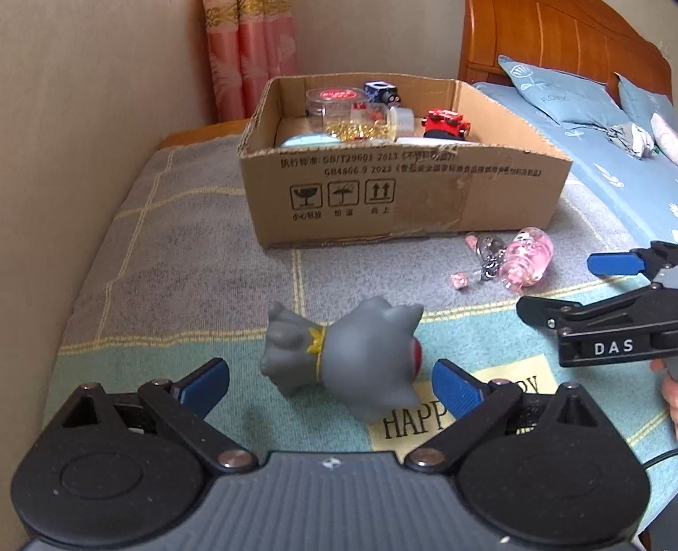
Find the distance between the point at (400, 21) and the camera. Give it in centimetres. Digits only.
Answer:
103.9
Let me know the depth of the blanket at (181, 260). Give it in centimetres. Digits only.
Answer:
22.7
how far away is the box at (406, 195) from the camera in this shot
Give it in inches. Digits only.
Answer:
8.4
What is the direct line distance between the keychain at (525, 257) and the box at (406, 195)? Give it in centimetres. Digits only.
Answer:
9.4
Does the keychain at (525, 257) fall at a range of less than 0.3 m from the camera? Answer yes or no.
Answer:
yes
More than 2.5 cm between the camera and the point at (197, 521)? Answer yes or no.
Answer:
yes
